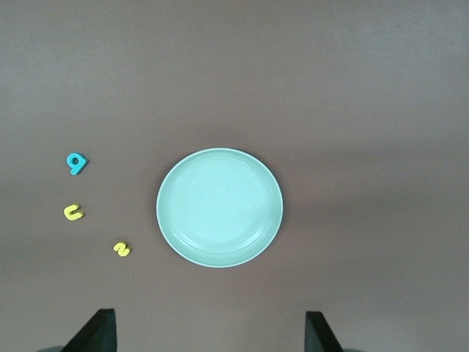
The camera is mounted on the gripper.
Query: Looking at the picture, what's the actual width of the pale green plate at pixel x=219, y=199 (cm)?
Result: 19.8
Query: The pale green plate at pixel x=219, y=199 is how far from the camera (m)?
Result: 0.524
